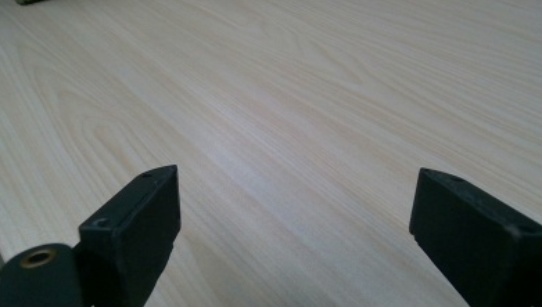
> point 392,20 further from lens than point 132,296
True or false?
True.
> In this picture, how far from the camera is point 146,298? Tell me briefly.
In camera coordinates, point 146,298 has a depth of 75 mm.
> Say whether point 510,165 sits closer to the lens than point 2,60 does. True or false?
True.
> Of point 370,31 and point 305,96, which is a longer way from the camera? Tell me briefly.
When point 370,31 and point 305,96 are compared by camera distance, the farther is point 370,31.
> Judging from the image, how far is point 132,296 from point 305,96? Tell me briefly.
Straight-line distance, point 132,296 to point 305,96: 182 mm.
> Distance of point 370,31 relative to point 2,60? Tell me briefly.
From point 2,60 to point 370,31 it is 318 mm.
